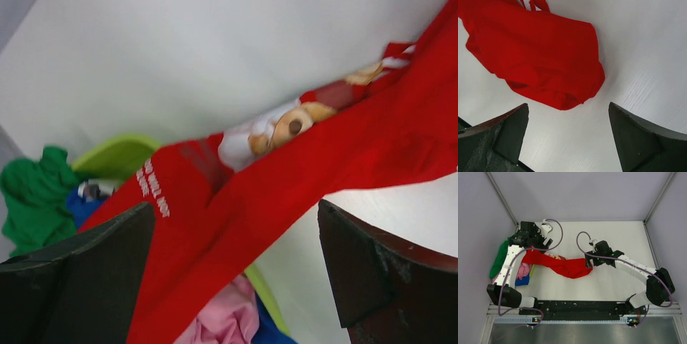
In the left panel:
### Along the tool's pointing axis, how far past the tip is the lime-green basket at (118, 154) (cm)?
Approximately 16.3 centimeters.

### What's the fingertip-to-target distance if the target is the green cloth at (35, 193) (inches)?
Approximately 12.5 inches.

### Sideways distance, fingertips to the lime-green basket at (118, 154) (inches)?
5.8 inches to the left.

